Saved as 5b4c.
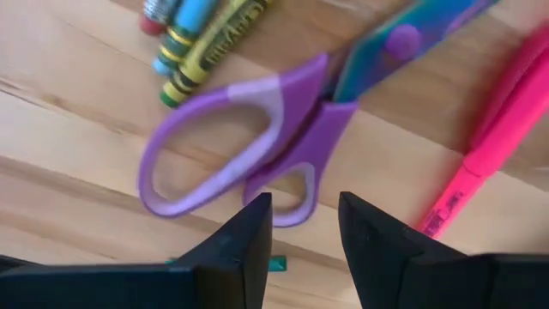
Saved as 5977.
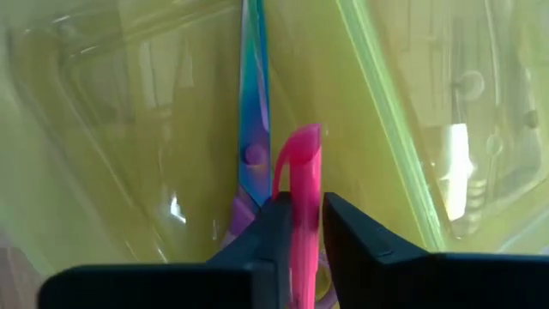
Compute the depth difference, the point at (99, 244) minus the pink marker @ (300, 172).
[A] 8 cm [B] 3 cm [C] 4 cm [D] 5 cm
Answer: [B]
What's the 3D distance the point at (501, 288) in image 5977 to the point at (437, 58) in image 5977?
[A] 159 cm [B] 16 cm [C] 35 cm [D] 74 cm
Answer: [B]
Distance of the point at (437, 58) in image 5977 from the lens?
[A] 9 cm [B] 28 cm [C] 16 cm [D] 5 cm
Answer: [C]
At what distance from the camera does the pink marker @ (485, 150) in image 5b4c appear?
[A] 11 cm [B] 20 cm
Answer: [A]
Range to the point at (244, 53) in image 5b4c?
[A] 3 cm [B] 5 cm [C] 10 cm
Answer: [C]
